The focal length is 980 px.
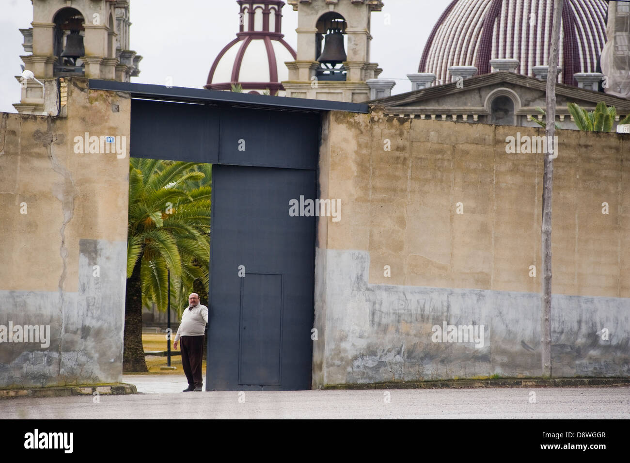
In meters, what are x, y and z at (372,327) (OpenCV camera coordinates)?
(0.91, 1.50, 15.41)

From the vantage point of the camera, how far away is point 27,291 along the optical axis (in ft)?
45.5

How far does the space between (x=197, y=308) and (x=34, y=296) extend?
265 cm

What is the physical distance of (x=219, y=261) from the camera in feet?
50.7

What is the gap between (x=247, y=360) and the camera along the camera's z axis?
15438 mm

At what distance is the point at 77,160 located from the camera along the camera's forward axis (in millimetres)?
14125

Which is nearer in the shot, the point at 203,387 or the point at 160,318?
the point at 203,387

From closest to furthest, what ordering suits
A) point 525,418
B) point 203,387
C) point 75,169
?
point 525,418 → point 75,169 → point 203,387

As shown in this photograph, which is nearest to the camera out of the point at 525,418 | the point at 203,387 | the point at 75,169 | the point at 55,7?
the point at 525,418

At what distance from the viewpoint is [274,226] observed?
1570 cm

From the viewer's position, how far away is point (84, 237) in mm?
14156

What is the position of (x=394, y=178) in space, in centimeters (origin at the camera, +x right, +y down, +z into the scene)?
(127, -85, 1566)

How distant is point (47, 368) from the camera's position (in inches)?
547

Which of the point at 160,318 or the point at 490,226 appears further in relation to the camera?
the point at 160,318

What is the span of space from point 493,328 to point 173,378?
1149 cm

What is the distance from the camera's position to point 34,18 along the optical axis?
46562 millimetres

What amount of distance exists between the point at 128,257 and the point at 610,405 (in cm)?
1430

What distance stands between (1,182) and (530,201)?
8.44 metres

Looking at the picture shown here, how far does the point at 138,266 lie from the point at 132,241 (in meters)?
2.25

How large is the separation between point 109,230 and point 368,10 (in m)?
36.4

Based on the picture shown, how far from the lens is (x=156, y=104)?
15.0 metres

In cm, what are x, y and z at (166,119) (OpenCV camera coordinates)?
(-228, -173, 1505)

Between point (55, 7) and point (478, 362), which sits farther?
point (55, 7)
